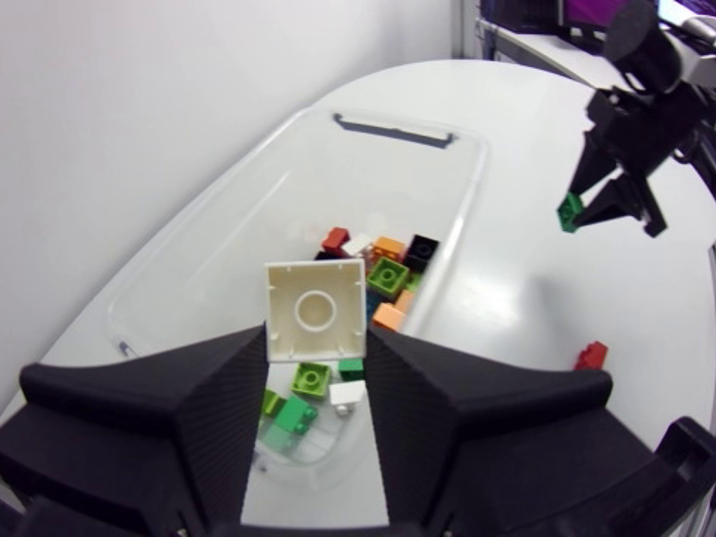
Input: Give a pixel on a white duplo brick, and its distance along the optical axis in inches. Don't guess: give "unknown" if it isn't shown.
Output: (316,308), 4.1 inches
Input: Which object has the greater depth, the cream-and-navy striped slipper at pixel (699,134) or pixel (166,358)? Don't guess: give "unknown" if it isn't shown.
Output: unknown
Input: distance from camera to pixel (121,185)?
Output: 15.9 inches.
